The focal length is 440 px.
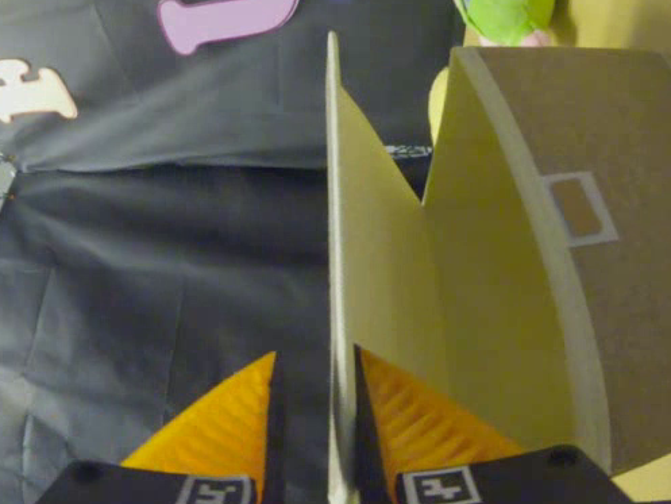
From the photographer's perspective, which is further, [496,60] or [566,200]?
[496,60]

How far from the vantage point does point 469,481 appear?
0.071m

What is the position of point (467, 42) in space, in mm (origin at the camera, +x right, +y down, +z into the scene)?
(238, -408, 666)

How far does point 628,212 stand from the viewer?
153 millimetres

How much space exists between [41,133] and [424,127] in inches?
40.56

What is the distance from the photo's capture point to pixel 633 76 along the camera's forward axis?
0.664 feet

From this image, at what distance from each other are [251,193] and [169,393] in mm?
557

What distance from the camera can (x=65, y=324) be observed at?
902 millimetres

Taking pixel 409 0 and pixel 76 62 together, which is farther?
pixel 76 62

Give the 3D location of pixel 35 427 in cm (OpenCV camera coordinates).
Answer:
(-67.1, 50.7, 77.8)

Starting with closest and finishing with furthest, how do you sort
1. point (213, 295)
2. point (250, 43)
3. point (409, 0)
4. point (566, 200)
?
point (566, 200) → point (409, 0) → point (250, 43) → point (213, 295)

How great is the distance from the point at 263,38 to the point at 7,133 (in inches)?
33.43

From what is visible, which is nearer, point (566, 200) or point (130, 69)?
point (566, 200)

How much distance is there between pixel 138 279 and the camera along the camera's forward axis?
0.948 metres

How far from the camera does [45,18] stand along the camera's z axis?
25.88 inches

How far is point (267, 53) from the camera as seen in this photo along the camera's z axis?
31.61 inches

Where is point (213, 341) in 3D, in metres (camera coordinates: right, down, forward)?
(-0.242, 0.214, 0.866)

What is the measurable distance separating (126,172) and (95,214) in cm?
16.3

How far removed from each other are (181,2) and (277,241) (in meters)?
0.608

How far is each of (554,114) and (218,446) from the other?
8.00 inches

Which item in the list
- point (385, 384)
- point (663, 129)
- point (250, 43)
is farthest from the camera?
point (250, 43)

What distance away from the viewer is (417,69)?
83.2cm

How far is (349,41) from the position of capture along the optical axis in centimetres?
77.5
